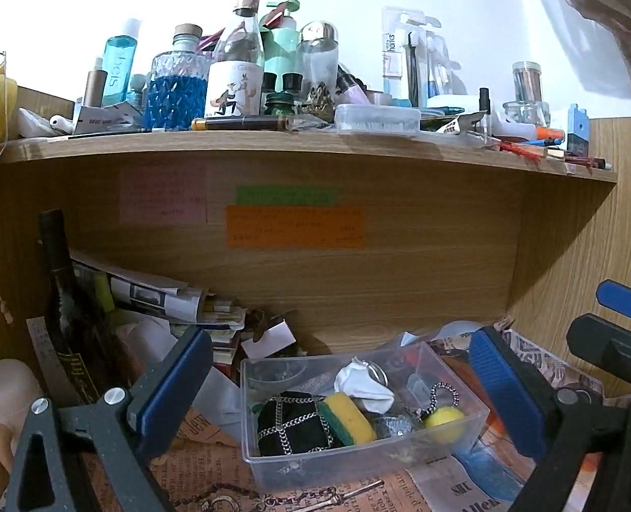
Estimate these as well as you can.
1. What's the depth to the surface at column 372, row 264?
Roughly 0.492 metres.
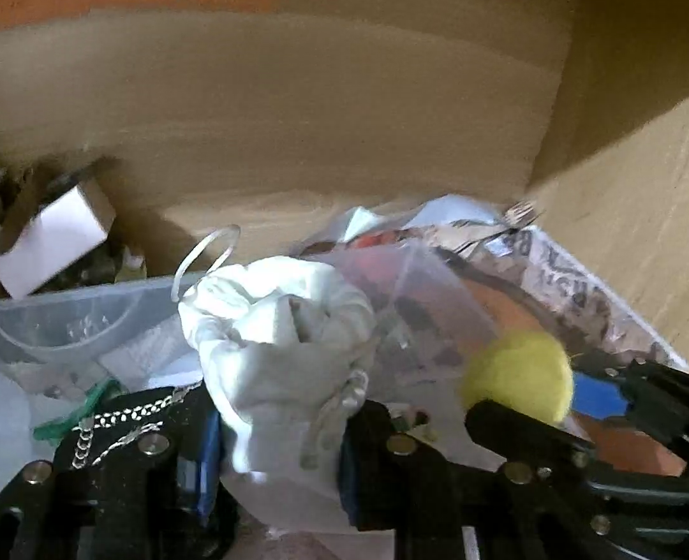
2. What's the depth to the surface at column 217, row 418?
Roughly 0.090 metres.
